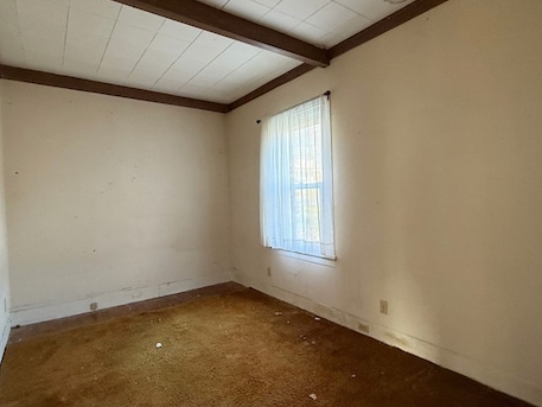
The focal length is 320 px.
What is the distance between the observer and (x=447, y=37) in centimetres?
212

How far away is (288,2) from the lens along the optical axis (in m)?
2.21

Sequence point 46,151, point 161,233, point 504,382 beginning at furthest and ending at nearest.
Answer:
1. point 161,233
2. point 46,151
3. point 504,382

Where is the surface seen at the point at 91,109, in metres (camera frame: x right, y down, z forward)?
(-2.03, -1.06, 3.60)

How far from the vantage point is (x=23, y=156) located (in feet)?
10.7

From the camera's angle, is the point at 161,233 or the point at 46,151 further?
the point at 161,233

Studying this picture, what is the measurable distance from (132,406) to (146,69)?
296 cm

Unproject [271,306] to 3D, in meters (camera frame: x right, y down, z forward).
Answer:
(0.00, 1.15, 3.56)

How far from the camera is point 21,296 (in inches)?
127

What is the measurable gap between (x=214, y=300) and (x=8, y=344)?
1920 millimetres

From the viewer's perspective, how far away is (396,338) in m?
2.51

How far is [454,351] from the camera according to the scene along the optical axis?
215cm

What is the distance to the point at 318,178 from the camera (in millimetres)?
3127

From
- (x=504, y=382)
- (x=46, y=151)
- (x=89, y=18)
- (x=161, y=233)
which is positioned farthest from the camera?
(x=161, y=233)

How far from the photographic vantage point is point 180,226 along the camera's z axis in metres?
4.23

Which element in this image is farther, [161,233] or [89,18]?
[161,233]

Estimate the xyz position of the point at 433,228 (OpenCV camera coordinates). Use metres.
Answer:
(1.14, 0.17, 2.24)

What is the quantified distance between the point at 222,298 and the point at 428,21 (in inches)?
134

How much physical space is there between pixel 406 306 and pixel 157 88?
140 inches

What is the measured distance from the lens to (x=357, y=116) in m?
2.74

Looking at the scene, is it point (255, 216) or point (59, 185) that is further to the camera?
point (255, 216)

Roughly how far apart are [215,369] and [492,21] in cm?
289

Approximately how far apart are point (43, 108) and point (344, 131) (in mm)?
3110
